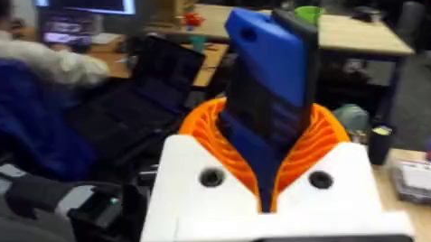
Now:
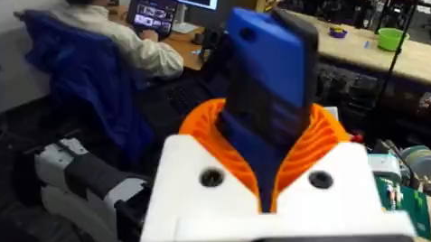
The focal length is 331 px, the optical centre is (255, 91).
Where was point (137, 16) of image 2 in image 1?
[49, 34]
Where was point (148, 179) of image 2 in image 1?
[100, 183]
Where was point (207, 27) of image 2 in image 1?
[127, 34]
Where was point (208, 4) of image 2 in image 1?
[123, 10]
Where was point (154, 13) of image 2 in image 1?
[67, 28]
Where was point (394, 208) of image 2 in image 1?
hidden
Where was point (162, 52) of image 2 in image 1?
[84, 66]
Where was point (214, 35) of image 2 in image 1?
[137, 41]
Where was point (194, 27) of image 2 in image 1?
[115, 36]
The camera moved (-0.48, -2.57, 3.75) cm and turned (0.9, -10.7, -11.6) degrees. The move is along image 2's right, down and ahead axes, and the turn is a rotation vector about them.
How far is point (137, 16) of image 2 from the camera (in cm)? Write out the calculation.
In image 1: (49, 34)
Lens distortion: small
Corrected for the turn = (49, 34) rotated by (-0.9, 10.7, 11.6) degrees = (140, 13)
Disparity in x = 140 - 137 = 3 px, too small to triangulate
Estimated depth ≈ 203.5 cm
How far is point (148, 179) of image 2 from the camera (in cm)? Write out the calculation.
In image 1: (100, 183)
Lens distortion: small
Corrected for the turn = (100, 183) rotated by (-0.9, 10.7, 11.6) degrees = (155, 157)
Disparity in y = 157 - 179 = -22 px
Pixels from centre = 157 - 91 = 66 px
Depth = (focal length × move down - pixels from centre × move ahead) / disparity = (331 × (-2.57) - 66 × 3.75) / (-22) = (-850.67 - 247.5) / (-22) = -1098.17 / (-22) = 49.9 cm
